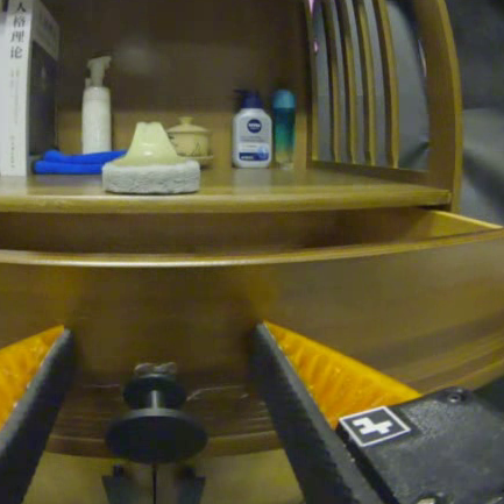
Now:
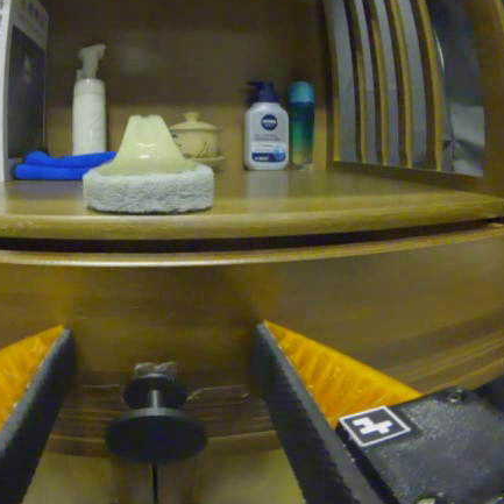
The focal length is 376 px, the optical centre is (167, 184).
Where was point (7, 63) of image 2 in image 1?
[29, 74]
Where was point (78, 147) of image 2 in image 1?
[87, 146]
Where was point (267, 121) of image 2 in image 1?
[252, 125]
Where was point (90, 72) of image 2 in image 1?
[97, 81]
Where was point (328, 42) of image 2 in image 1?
[309, 54]
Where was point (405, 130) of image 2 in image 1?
[371, 132]
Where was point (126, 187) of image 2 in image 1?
[135, 175]
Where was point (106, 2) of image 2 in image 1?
[111, 17]
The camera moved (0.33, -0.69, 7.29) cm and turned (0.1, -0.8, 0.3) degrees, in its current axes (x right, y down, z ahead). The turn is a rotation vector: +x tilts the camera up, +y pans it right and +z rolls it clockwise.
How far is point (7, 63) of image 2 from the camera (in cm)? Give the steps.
Match in image 1: (29, 74)
Lens distortion: too large to triangulate
Estimated depth ~ 35.0 cm
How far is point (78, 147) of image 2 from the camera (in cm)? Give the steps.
Match in image 1: (87, 146)
Lens distortion: too large to triangulate
Estimated depth ~ 46.3 cm
